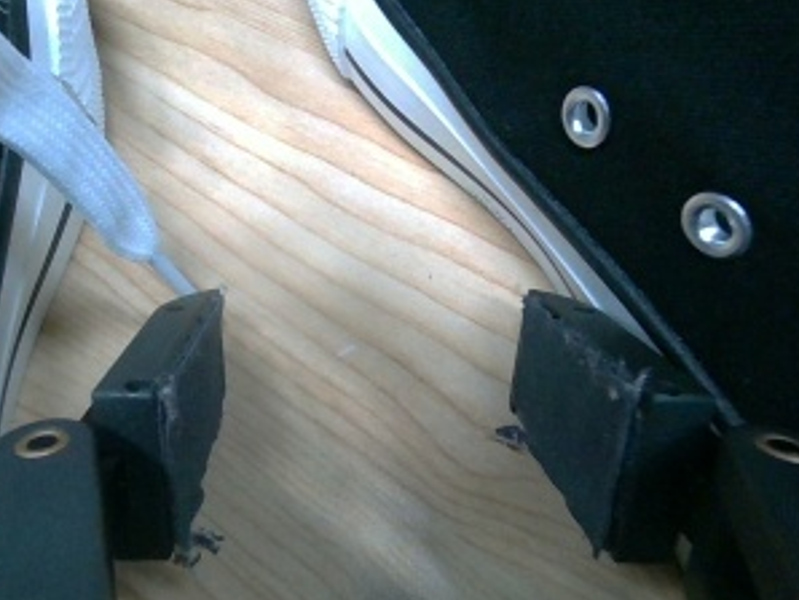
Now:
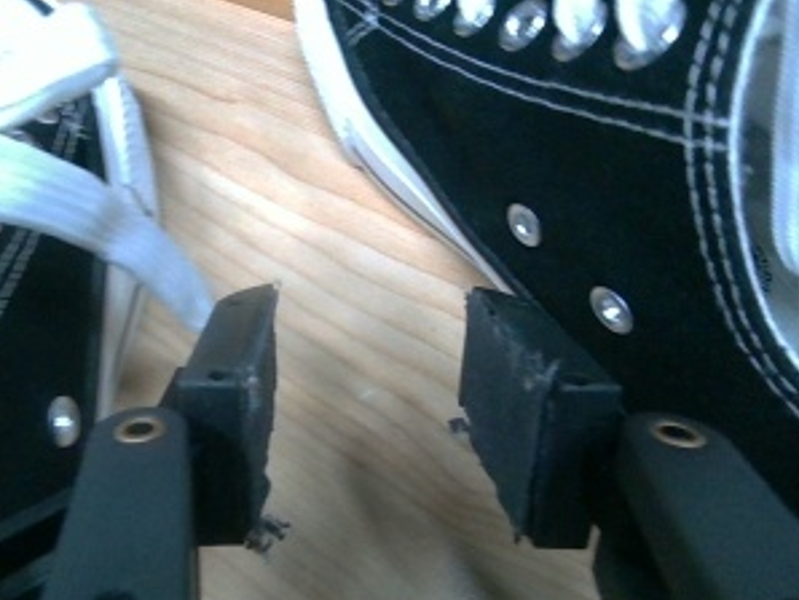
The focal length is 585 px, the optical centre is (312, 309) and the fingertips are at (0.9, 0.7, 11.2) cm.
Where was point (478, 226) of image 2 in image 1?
[510, 131]
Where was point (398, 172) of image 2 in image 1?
[403, 75]
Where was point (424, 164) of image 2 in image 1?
[440, 57]
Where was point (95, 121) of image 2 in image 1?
out of view
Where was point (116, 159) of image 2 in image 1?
[45, 44]
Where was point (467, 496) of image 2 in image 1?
[467, 479]
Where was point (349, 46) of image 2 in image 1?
out of view
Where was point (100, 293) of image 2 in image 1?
[8, 200]
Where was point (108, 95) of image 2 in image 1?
out of view
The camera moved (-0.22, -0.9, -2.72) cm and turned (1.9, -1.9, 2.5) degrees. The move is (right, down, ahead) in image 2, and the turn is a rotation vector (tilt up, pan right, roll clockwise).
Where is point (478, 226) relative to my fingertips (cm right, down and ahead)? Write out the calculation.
Same point in image 1: (510, 131)
Lens distortion: small
With the camera's turn undone = (510, 131) rotated by (-1.9, 1.9, -2.5) degrees = (522, 141)
Disparity in y = 141 - 226 = -85 px
Pixels from centre = 141 - 309 = -168 px
Depth = (focal length * move down - pixels from centre * move ahead) / disparity = (585 * (-0.9) - (-168) * (-2.72)) / (-85) = (-526.5 - 456.96) / (-85) = -983.46 / (-85) = 11.6 cm
Right of the camera = (x - centre x) * depth / focal length = (478 - 312) * 11.6 / 585 = 3.3 cm
Down from the camera = (y - centre y) * depth / focal length = (226 - 309) * 11.6 / 585 = -1.6 cm
From the fingertips = (right, down, depth) - fingertips = (3.3, -1.6, 11.6) - (0.9, 0.7, 11.2) = (2.4, -2.3, 0.4) cm
Is that point where the fingertips would close? no
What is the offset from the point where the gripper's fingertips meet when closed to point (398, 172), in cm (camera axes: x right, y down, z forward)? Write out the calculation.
Same point in image 1: (403, 75)
Lens distortion: small
With the camera's turn undone = (403, 75) rotated by (-1.9, 1.9, -2.5) degrees = (412, 92)
Disparity in y = 92 - 172 = -80 px
Pixels from centre = 92 - 309 = -217 px
Depth = (focal length * move down - pixels from centre * move ahead) / disparity = (585 * (-0.9) - (-217) * (-2.72)) / (-80) = (-526.5 - 590.24) / (-80) = -1116.74 / (-80) = 14.0 cm
Right of the camera = (x - centre x) * depth / focal length = (398 - 312) * 14.0 / 585 = 2.1 cm
Down from the camera = (y - centre y) * depth / focal length = (172 - 309) * 14.0 / 585 = -3.3 cm
From the fingertips = (right, down, depth) - fingertips = (2.1, -3.3, 14.0) - (0.9, 0.7, 11.2) = (1.2, -4.0, 2.8) cm
Is that point where the fingertips would close? no
